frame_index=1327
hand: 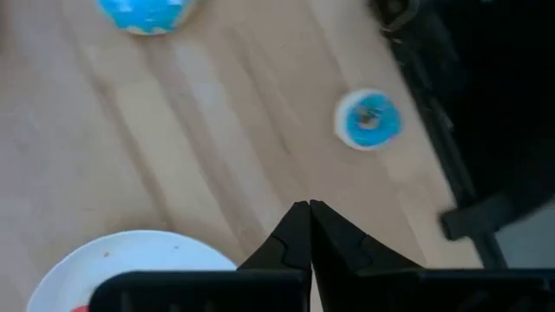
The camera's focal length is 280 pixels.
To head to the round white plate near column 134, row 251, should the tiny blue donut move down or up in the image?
Down

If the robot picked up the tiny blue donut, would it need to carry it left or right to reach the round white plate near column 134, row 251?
Left

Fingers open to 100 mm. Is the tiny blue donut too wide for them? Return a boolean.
False

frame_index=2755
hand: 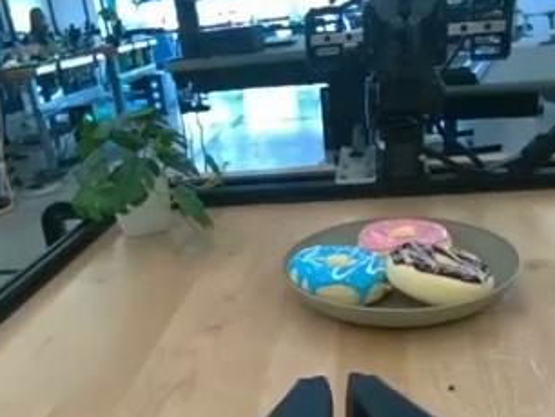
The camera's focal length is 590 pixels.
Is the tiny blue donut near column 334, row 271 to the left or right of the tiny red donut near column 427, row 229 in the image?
Left

